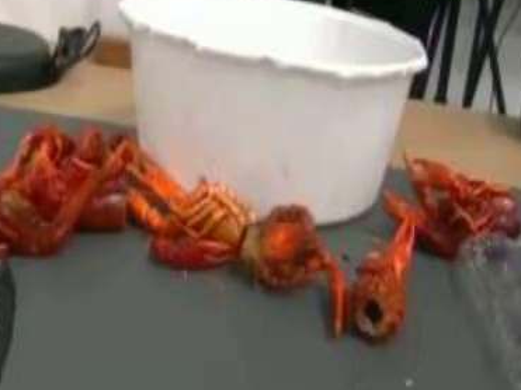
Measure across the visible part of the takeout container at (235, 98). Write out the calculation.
Actual size ≈ 18.2 cm
Edges: (134, 81), (396, 127)
Size in the image = √((396 - 134)² + (127 - 81)²) = 266 px
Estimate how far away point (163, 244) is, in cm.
39.9
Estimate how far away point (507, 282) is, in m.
0.396
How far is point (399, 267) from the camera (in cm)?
39.7
